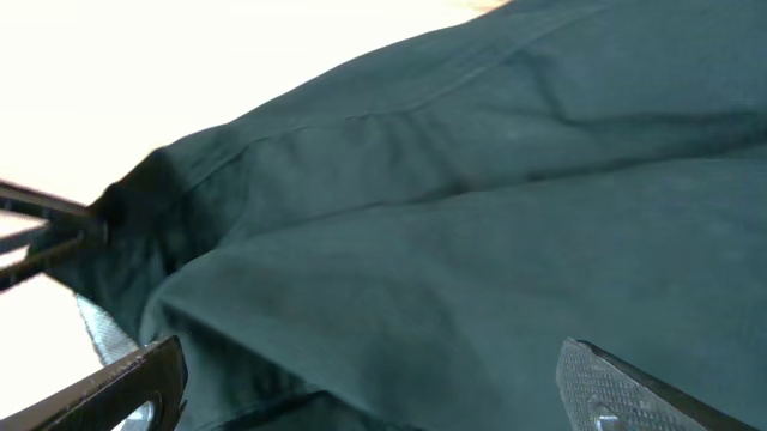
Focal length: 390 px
<question>Is the black fabric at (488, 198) rightward of where the gripper currently is?
A: Yes
B: No</question>
<answer>A</answer>
<question>Going 200 millimetres along the direction the fingers point: short of the black fabric still?
A: Yes
B: No</question>
<answer>B</answer>
